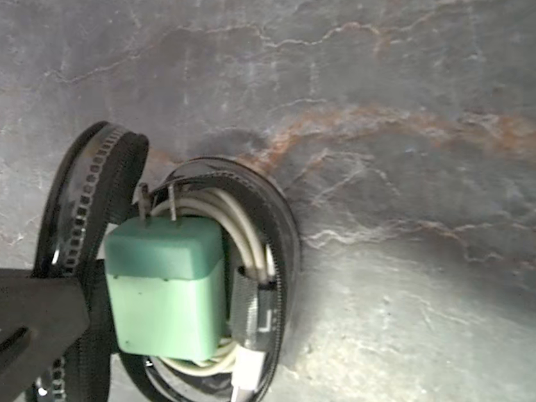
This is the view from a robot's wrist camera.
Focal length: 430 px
Prompt: What's the mint-green charger block at column 161, row 256's width?
Response: Roughly 3.6 centimeters.

Prompt: From the camera, how far is the mint-green charger block at column 161, row 256?
Response: Roughly 12.8 centimeters.

